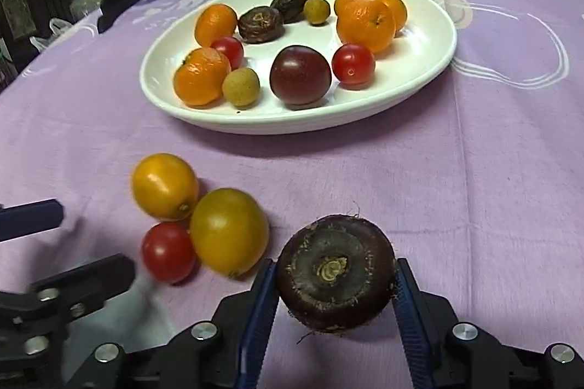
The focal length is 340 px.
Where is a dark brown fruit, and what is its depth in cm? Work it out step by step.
Position in the image: (335, 270)
Edges: (285, 304), (389, 242)
Size in the image = sqrt((389 - 285)^2 + (304 - 242)^2) = 121 px
Physical size: about 4.1 cm
Depth = focal length * physical size / size in the image = 340 * 4.1 / 121 = 11.5 cm
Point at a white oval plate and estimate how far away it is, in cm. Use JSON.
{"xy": [423, 47], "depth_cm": 24.6}
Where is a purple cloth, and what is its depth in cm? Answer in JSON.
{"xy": [548, 186], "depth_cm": 16.5}
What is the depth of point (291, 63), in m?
0.196
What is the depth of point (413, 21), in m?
0.272
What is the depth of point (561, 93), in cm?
21.2
